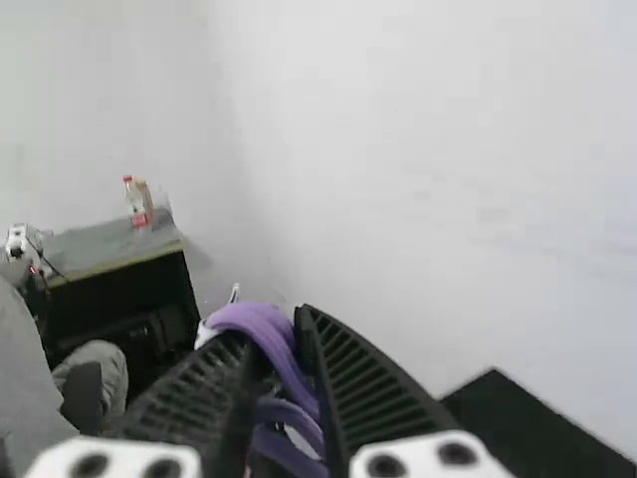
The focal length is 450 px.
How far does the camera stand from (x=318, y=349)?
0.351 feet

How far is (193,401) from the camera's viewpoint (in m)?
0.089

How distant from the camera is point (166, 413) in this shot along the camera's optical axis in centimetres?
8.5

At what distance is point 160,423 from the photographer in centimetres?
8.2

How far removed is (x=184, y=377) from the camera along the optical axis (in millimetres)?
97

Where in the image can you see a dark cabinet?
[108, 283]

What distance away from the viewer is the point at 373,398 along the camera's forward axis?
8.8 centimetres

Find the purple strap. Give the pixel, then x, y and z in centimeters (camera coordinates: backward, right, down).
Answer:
[262,334], at (-11.3, -1.6, 2.4)

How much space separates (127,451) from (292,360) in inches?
1.95

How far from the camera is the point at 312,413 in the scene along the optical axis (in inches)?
4.56

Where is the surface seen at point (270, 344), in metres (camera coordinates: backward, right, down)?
(-0.113, -0.014, 0.026)

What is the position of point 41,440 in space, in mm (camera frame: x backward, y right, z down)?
(-544, -346, 245)

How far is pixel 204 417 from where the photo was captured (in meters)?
0.085
